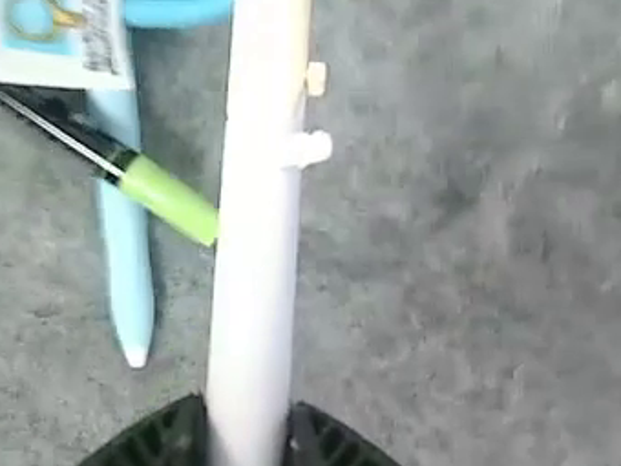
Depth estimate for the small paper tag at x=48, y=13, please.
about 7.0 inches

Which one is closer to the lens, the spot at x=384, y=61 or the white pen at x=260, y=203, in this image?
the white pen at x=260, y=203

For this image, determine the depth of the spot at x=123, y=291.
about 8.0 inches

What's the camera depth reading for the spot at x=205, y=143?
about 8.2 inches

